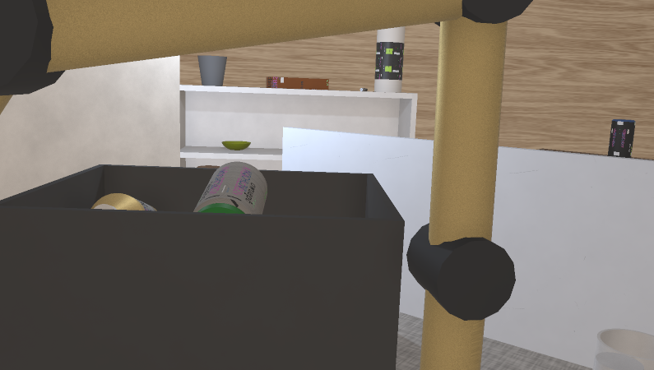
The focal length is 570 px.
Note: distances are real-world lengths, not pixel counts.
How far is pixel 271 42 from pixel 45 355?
409 mm

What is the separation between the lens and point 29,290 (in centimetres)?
54.5

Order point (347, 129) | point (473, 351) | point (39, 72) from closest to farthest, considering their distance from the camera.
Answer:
point (39, 72), point (473, 351), point (347, 129)

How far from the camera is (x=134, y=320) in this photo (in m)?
0.55

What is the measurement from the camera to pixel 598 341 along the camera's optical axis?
61.7cm

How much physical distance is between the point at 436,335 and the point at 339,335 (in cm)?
11.2

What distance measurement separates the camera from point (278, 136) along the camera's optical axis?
76.48 inches

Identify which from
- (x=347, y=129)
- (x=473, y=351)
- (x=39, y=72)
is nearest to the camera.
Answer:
(x=39, y=72)

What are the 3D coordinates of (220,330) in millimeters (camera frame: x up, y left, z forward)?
(-142, 105, 556)

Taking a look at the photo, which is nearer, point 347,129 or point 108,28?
point 108,28

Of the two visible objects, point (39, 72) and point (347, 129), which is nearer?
point (39, 72)

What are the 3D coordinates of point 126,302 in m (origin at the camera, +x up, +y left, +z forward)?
(-0.114, 0.195, 0.549)

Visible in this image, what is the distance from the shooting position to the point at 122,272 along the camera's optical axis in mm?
544

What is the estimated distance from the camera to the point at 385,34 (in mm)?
1769

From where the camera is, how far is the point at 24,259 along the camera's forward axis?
540 mm

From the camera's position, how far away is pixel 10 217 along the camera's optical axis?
0.53 meters

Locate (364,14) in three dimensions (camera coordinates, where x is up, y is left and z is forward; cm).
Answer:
(11.1, -2.4, 36.9)

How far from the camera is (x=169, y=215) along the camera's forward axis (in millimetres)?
535

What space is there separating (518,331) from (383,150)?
45.4cm

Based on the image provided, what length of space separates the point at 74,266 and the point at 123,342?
0.09 meters

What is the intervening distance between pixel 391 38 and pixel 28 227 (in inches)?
55.66

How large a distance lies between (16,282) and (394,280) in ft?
1.20
